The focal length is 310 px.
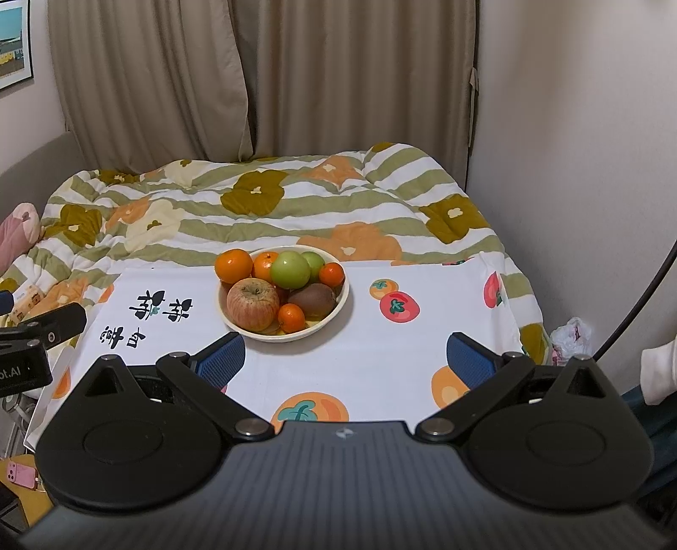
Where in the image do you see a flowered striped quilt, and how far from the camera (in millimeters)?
(254, 203), 1059 millimeters

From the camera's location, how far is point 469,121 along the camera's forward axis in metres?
1.30

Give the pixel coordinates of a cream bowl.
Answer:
(339, 305)

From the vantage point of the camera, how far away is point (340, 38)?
1110mm

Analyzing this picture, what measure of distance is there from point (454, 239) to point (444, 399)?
616mm

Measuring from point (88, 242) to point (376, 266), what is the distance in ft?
3.61

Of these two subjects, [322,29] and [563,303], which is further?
[322,29]

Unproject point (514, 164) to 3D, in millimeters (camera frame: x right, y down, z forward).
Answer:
(653, -369, 1030)

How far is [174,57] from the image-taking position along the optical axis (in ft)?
3.53

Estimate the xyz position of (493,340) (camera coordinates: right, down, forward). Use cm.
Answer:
(21.2, 11.1, 39.7)

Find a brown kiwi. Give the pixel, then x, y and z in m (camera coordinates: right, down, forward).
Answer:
(313,299), at (-0.040, 0.052, 0.430)

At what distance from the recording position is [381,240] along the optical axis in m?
0.87

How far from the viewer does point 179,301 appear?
18.85 inches

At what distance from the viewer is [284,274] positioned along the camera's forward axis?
42.5cm

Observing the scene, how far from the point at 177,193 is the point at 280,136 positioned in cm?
55.6

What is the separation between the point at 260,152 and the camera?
1370 millimetres

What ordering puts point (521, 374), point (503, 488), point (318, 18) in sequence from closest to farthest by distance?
point (503, 488) → point (521, 374) → point (318, 18)

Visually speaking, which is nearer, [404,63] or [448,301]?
[448,301]

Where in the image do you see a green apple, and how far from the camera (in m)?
[290, 270], 0.425 m

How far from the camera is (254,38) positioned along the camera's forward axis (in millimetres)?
1060

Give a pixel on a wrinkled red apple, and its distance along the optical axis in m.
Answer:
(253, 303), 0.386 m

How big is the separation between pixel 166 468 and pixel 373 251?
81.9 cm

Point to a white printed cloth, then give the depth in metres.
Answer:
(381, 351), 0.404 metres
